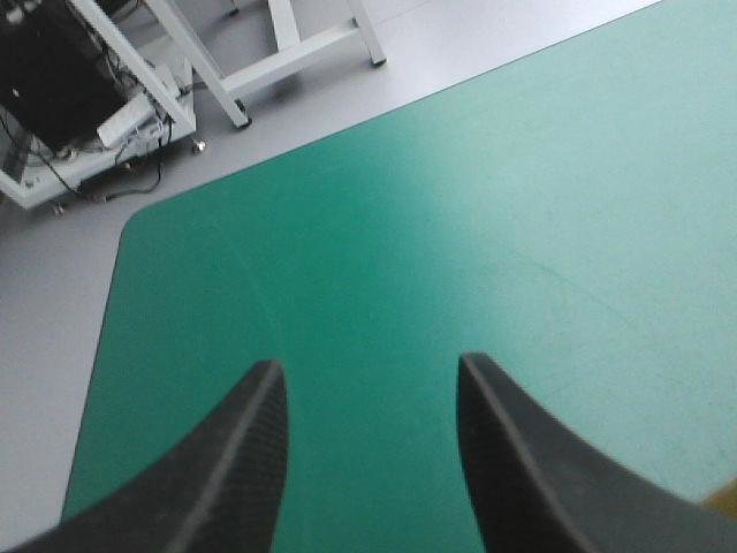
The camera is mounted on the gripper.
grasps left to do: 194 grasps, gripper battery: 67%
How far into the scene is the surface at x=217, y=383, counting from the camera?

~44.8 cm

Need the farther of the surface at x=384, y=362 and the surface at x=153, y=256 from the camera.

the surface at x=153, y=256

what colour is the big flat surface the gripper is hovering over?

green

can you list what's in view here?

there's a large green surface, two dark gripper fingers, a grey floor, a white frame on casters, some black cables, a big black object, a small white block-like thing and a tan corner of something at the bottom right.

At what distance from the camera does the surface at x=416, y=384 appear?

~39.2 cm

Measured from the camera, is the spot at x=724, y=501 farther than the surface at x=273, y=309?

no

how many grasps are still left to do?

there are 194 grasps left to do.

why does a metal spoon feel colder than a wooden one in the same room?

metal conducts heat away from your hand faster than wood does, so it feels colder even at the same temperature.

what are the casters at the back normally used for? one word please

rolling

